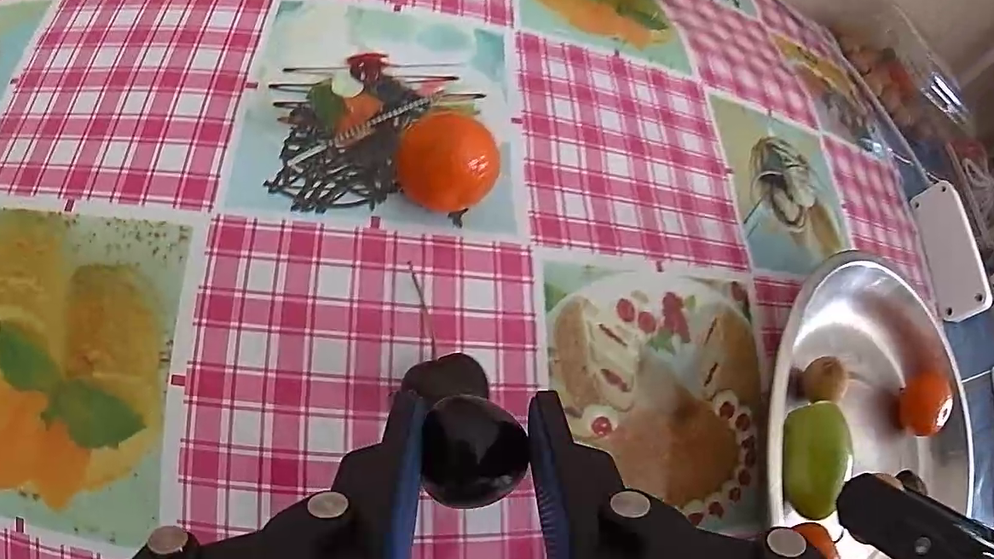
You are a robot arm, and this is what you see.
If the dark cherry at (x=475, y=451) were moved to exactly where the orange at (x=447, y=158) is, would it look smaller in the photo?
yes
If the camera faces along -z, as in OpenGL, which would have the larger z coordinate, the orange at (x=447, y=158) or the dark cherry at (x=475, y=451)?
the dark cherry
